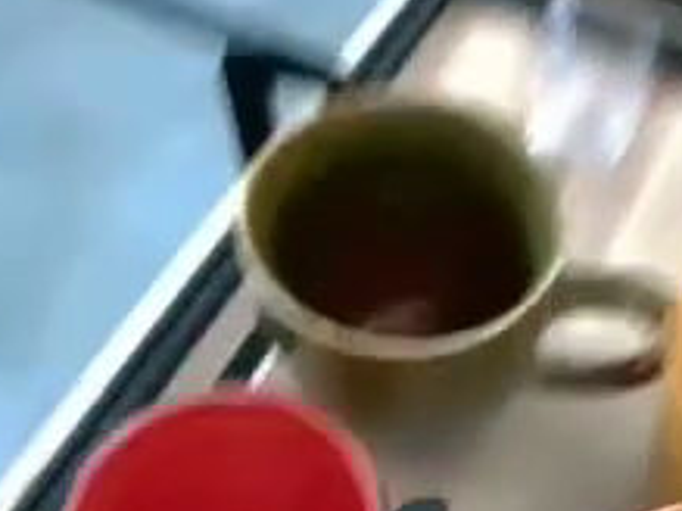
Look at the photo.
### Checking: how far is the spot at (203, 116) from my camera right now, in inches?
About 72.9in.

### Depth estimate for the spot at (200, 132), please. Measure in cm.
About 182.9cm.

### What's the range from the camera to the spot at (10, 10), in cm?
About 203.7cm.

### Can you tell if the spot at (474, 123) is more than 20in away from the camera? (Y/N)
N.

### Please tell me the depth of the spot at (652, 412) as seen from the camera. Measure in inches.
About 15.3in.

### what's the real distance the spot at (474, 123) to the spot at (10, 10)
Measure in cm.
About 185.7cm.

